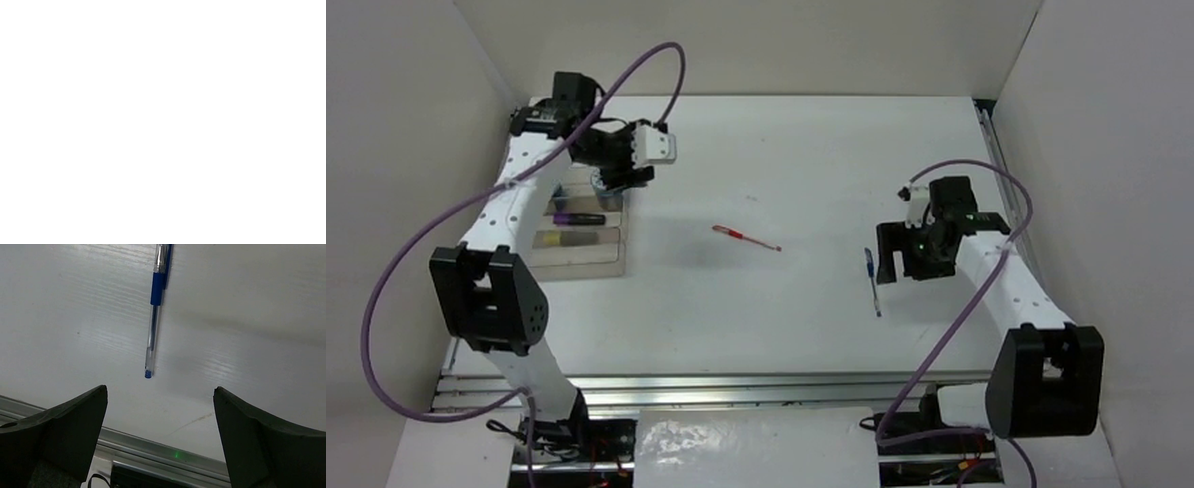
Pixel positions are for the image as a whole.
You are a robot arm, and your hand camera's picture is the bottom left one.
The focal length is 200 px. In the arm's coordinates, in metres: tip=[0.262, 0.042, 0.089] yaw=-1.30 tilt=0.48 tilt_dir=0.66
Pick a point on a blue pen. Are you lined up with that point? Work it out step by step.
Blue pen: pixel (155, 305)
Spot straight below the gripper: (176, 353)
Error right in the image ≈ -0.021 m
Error up in the image ≈ 0.051 m
Image right, in the arm's axes = (cos(yaw), sin(yaw)) = (cos(-1.30), sin(-1.30)) = (0.267, -0.964)
Image up, in the arm's axes = (-sin(yaw), cos(yaw)) = (0.964, 0.267)
Move = error right × image right + error up × image up = -0.021 × (0.267, -0.964) + 0.051 × (0.964, 0.267) = (0.044, 0.034) m
New position = tip + move = (0.262, 0.042) + (0.044, 0.034) = (0.306, 0.076) m
Distance to move = √(0.044² + 0.034²) = 0.056 m
Lined up (within 0.02 m)? 0.056 ≥ 0.02, so no
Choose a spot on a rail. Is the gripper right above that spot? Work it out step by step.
Rail: pixel (153, 448)
Spot straight below the gripper: (176, 353)
Error right in the image ≈ -0.036 m
Error up in the image ≈ -0.163 m
Image right, in the arm's axes = (cos(yaw), sin(yaw)) = (cos(-1.30), sin(-1.30)) = (0.267, -0.964)
Image up, in the arm's axes = (-sin(yaw), cos(yaw)) = (0.964, 0.267)
Move = error right × image right + error up × image up = -0.036 × (0.267, -0.964) + (-0.163) × (0.964, 0.267) = (-0.167, -0.009) m
New position = tip + move = (0.262, 0.042) + (-0.167, -0.009) = (0.095, 0.033) m
Distance to move = √((-0.167)² + (-0.009)²) = 0.167 m
Lined up (within 0.02 m)? 0.167 ≥ 0.02, so no
